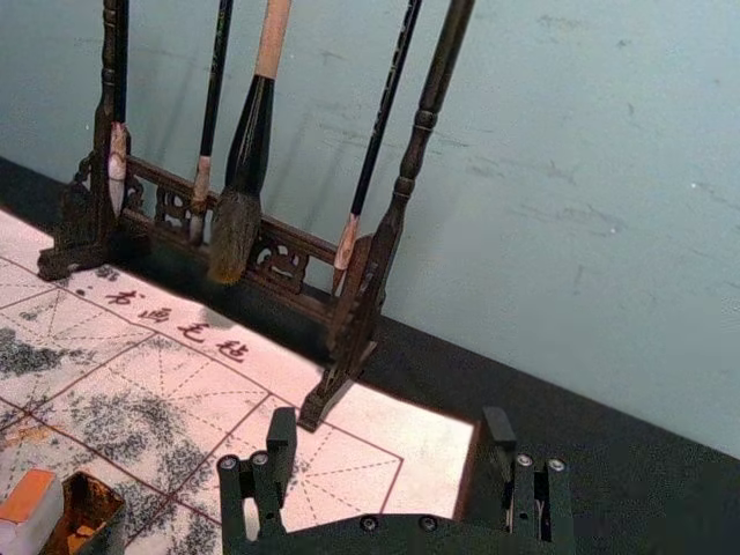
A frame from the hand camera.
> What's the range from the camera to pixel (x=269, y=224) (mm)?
~320 mm
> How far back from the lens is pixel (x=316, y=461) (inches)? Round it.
~11 in
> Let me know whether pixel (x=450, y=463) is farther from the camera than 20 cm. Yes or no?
Yes
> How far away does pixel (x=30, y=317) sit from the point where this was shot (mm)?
~325 mm
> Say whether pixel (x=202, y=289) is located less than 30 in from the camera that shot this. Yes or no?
Yes
